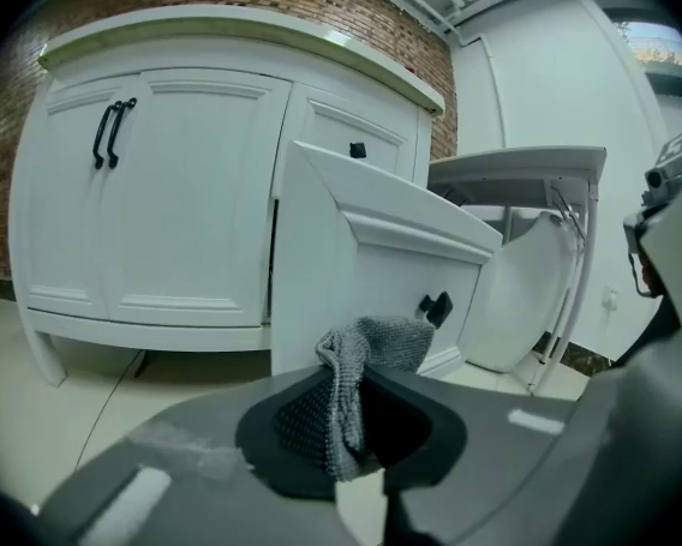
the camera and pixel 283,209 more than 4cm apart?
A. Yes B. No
A
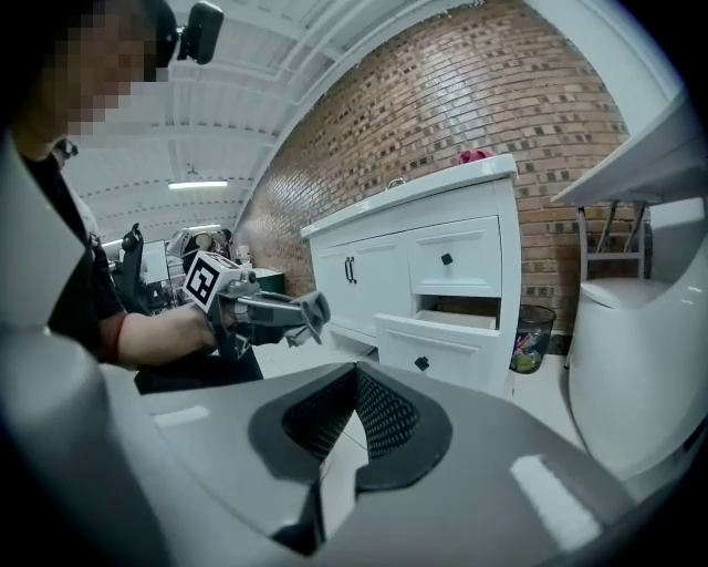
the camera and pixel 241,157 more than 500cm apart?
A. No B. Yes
A
